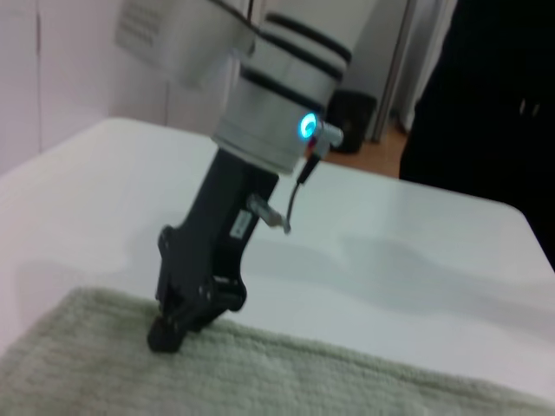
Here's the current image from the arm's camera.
<question>camera to the point at column 69, row 67 longer than camera to the point at column 255, row 337? Return a boolean.</question>
<answer>true</answer>
<question>how far away is the towel at column 259, row 381 from the camera in this shot
Reply in plain English.</question>
<answer>In camera coordinates, the towel at column 259, row 381 has a depth of 339 millimeters.</answer>
<question>How far from the camera would you say the point at column 353, row 200 is? Reply in plain English.</question>
<answer>Along the camera's viewing axis, the point at column 353, row 200 is 643 millimeters out.</answer>
<question>Checking: how far is the point at column 135, row 95 from my camera right now? Reply in plain English.</question>
<answer>Measured from the camera, the point at column 135, row 95 is 853 millimeters away.</answer>
<question>Checking: how far is the point at column 416, row 211 from my camera right now? Reply in plain English.</question>
<answer>From where the picture was taken, the point at column 416, row 211 is about 646 millimeters away.</answer>
<question>Report the depth value at the point at column 427, row 94. Reply in plain English.</question>
<answer>Along the camera's viewing axis, the point at column 427, row 94 is 863 millimeters out.</answer>
<question>Can you tell how far the point at column 114, row 292 is from the camera? Reply in plain English.</question>
<answer>The range from the camera to the point at column 114, row 292 is 385 millimeters.</answer>
